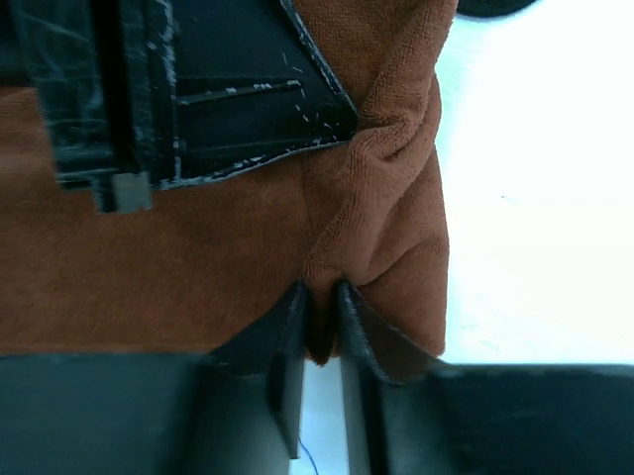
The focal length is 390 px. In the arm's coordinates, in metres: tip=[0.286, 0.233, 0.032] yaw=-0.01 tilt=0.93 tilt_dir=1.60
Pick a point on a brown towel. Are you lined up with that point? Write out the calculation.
Brown towel: at (172, 277)
Spot straight below the gripper: (321, 290)
Offset right in the picture ~ -0.064 m
Offset up in the picture ~ 0.004 m
Picture right, in the arm's axes = (cos(yaw), sin(yaw)) = (cos(-0.01), sin(-0.01)) = (1.000, -0.010)
Picture up, in the arm's axes = (-sin(yaw), cos(yaw)) = (0.010, 1.000)
Move = offset right * picture right + offset up * picture up = -0.064 * (1.000, -0.010) + 0.004 * (0.010, 1.000) = (-0.064, 0.005) m
Goal = tip + move = (0.286, 0.233) + (-0.064, 0.005) = (0.222, 0.238) m
Distance to move = sqrt((-0.064)**2 + 0.005**2) = 0.064 m
Lined up (within 0.02 m)? 0.064 >= 0.02, so no
